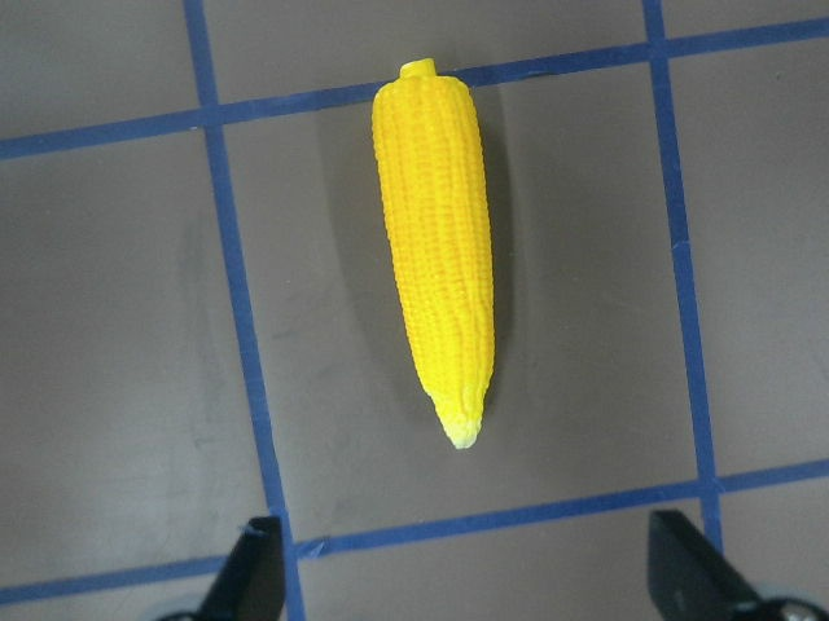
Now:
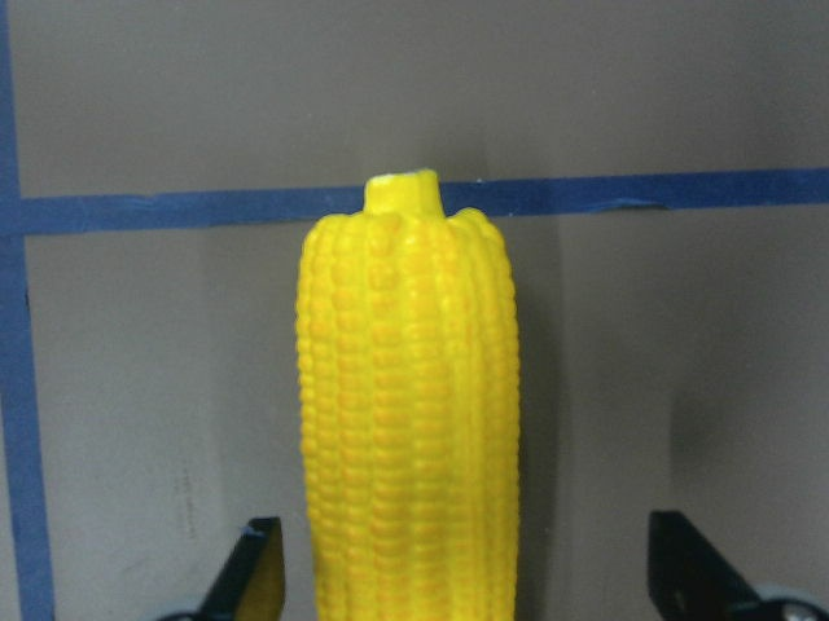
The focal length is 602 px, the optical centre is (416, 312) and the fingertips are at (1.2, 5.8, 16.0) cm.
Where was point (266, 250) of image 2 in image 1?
[349, 120]
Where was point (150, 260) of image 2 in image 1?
[289, 131]
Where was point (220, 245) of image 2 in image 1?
[325, 120]
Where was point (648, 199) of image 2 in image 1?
[545, 70]
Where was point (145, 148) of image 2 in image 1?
[281, 71]
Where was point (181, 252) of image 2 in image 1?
[305, 126]
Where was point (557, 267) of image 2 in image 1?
[501, 112]
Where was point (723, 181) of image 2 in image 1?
[583, 56]
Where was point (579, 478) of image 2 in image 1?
[524, 226]
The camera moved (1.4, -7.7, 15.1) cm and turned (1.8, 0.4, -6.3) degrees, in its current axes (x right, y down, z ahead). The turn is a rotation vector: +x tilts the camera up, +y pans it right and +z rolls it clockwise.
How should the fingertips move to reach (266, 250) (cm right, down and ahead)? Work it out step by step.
Match in image 1: (349, 120)
Lens distortion: small
Without the rotation = (349, 120) rotated by (-1.8, -0.4, 6.3) degrees = (366, 134)
Disparity in y = 134 - 250 = -116 px
Pixels from centre = 134 - 312 = -178 px
Depth = (focal length * move down - pixels from centre * move ahead) / disparity = (602 * (-7.7) - (-178) * 15.1) / (-116) = (-4635.4 - (-2687.8)) / (-116) = -1947.6 / (-116) = 16.8 cm
Right of the camera = (x - centre x) * depth / focal length = (266 - 416) * 16.8 / 602 = -4.2 cm
Down from the camera = (y - centre y) * depth / focal length = (250 - 312) * 16.8 / 602 = -1.7 cm
Offset = (right, down, depth) - fingertips = (-4.2, -1.7, 16.8) - (1.2, 5.8, 16.0) = (-5.4, -7.5, 0.8) cm
Between the fingers? no
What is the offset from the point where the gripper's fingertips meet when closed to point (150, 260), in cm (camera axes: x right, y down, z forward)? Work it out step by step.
Match in image 1: (289, 131)
Lens distortion: small
Without the rotation = (289, 131) rotated by (-1.8, -0.4, 6.3) degrees = (305, 138)
Disparity in x = 305 - 150 = 155 px
Pixels from centre = 305 - 416 = -111 px
Depth = (focal length * move right - pixels from centre * move ahead) / disparity = (602 * 1.4 - (-111) * 15.1) / 155 = (842.8 - (-1676.1)) / 155 = 2518.9 / 155 = 16.3 cm
Right of the camera = (x - centre x) * depth / focal length = (150 - 416) * 16.3 / 602 = -7.2 cm
Down from the camera = (y - centre y) * depth / focal length = (260 - 312) * 16.3 / 602 = -1.4 cm
Offset = (right, down, depth) - fingertips = (-7.2, -1.4, 16.3) - (1.2, 5.8, 16.0) = (-8.4, -7.2, 0.3) cm
Between the fingers? no
